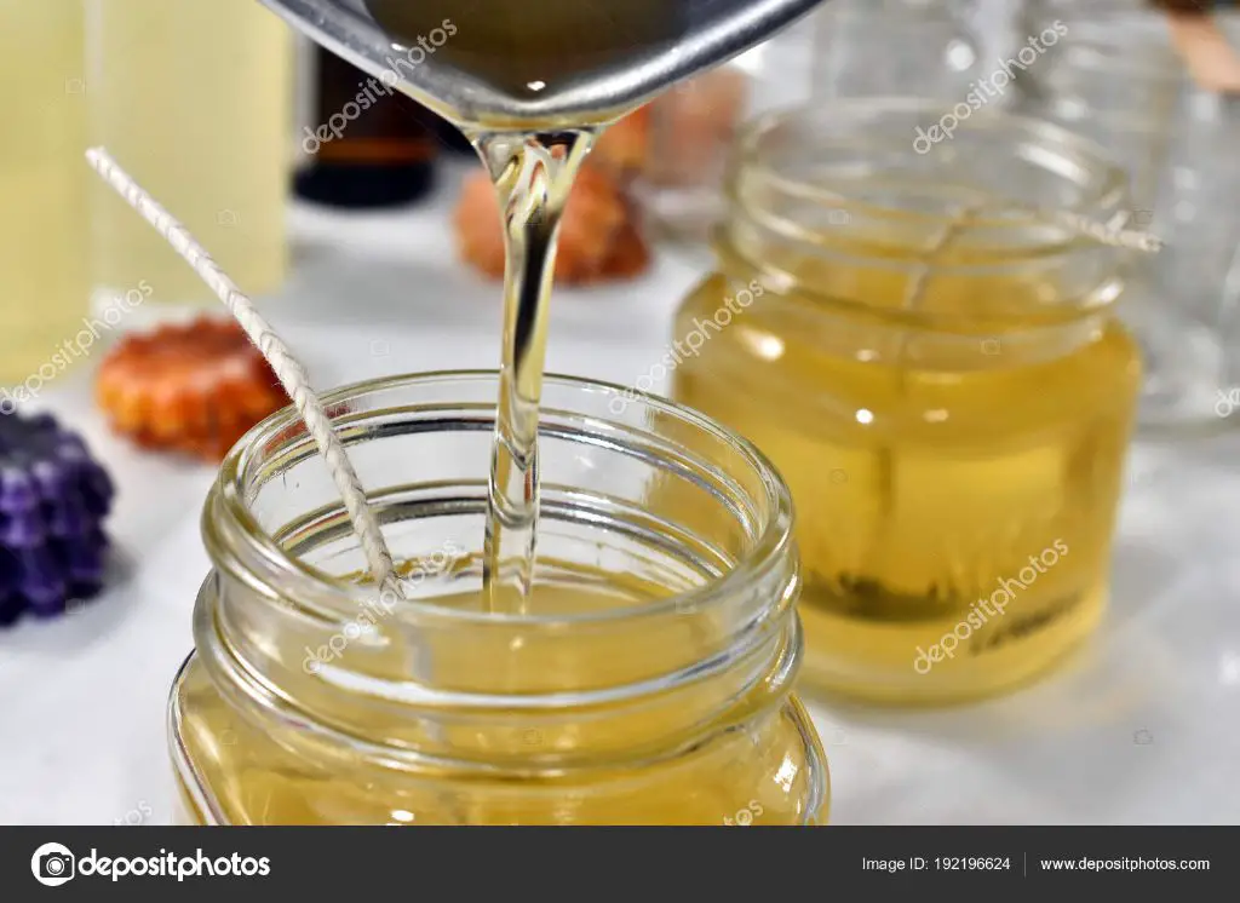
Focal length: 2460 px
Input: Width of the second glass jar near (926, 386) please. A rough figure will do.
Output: 7 centimetres
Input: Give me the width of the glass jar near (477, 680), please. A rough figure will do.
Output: 7 centimetres
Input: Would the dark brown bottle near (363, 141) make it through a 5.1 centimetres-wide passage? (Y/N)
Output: Y
